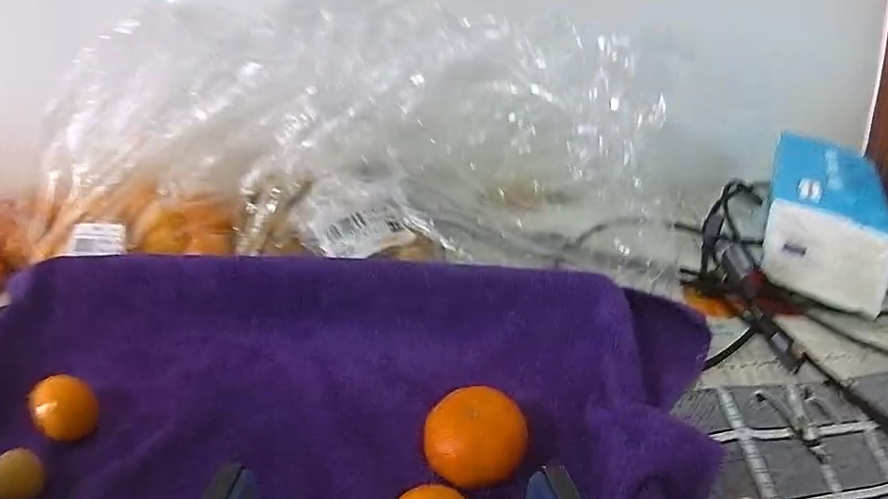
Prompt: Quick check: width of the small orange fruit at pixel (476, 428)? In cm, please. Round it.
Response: 4 centimeters

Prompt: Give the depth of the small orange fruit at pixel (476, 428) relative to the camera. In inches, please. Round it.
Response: 8 inches

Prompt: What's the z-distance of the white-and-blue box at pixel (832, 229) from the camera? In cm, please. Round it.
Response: 26 centimeters

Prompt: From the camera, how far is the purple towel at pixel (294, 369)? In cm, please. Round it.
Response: 28 centimeters

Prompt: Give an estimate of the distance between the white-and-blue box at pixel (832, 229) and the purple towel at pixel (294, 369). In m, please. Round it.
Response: 0.31 meters

